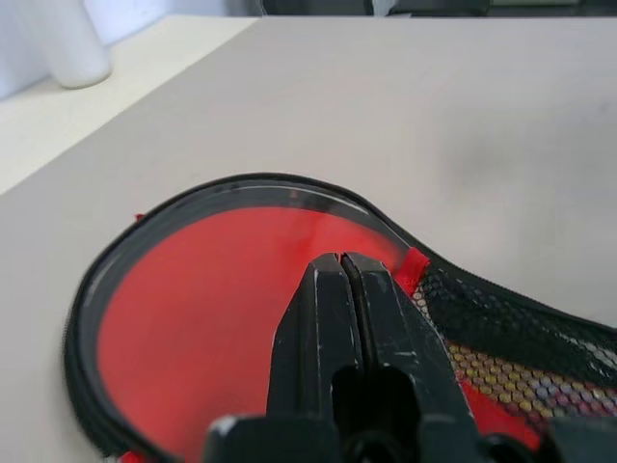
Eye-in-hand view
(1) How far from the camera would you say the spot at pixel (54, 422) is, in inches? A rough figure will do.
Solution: 7 inches
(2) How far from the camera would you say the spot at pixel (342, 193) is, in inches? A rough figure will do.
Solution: 9 inches
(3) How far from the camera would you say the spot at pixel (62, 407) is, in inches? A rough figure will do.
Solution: 7 inches
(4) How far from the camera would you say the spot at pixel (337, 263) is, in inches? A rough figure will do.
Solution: 3 inches
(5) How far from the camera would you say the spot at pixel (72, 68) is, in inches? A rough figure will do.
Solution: 18 inches
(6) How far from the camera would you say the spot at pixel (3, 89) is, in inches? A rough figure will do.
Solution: 19 inches
